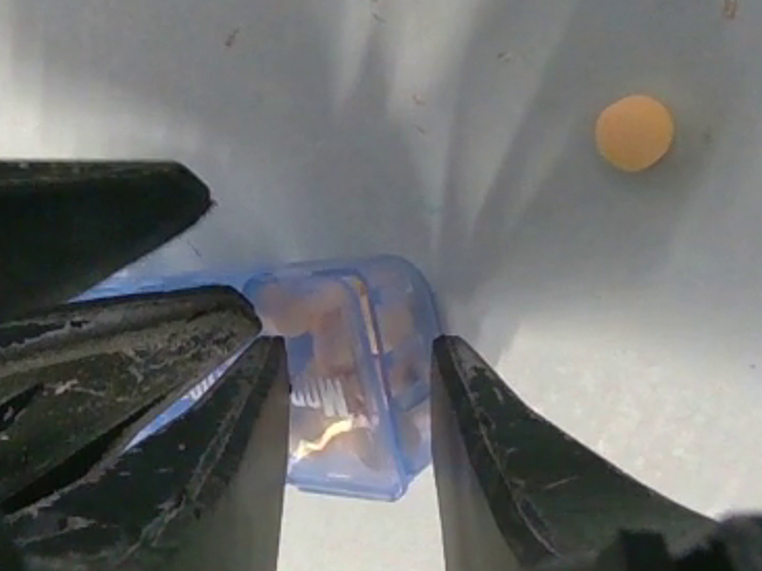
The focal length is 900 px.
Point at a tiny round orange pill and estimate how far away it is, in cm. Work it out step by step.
Position in the image: (633, 123)
Opposite edges: (607, 159), (661, 105)
Size in pixels = √((661 - 607)² + (159 - 105)²) = 76 px
Physical size ≈ 1.1 cm
Depth = focal length × physical size / size in pixels = 900 × 1.1 / 76 = 13.0 cm
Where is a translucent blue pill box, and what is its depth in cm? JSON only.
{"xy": [346, 309], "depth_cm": 15.9}
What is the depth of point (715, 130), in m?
0.124
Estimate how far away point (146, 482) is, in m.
0.086
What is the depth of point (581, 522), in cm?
7.4
